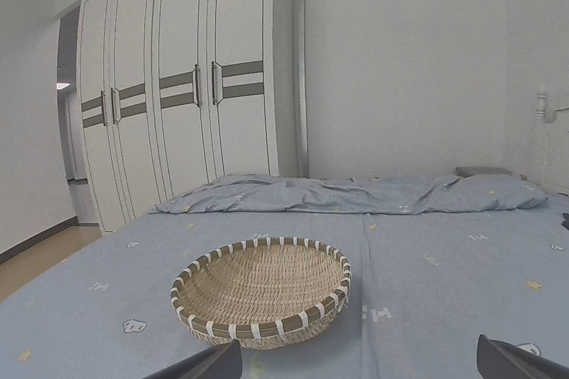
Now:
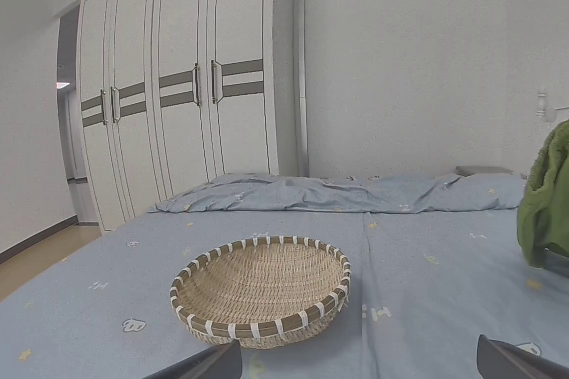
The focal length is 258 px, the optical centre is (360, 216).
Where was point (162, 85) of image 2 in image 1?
[163, 86]
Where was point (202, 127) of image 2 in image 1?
[202, 128]
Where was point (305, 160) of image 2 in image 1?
[306, 161]
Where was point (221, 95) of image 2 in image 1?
[221, 96]
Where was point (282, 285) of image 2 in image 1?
[282, 286]
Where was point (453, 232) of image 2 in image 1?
[453, 233]
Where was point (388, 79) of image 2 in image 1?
[388, 80]
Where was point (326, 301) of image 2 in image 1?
[326, 302]
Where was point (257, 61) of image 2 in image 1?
[257, 62]
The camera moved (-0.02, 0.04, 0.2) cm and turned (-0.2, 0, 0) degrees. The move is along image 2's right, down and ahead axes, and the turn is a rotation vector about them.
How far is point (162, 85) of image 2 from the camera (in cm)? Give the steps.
In image 1: (163, 86)
Lens distortion: too large to triangulate
Depth ≈ 117.4 cm
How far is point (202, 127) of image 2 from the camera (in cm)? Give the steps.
In image 1: (202, 128)
Lens distortion: too large to triangulate
Depth ≈ 127.5 cm
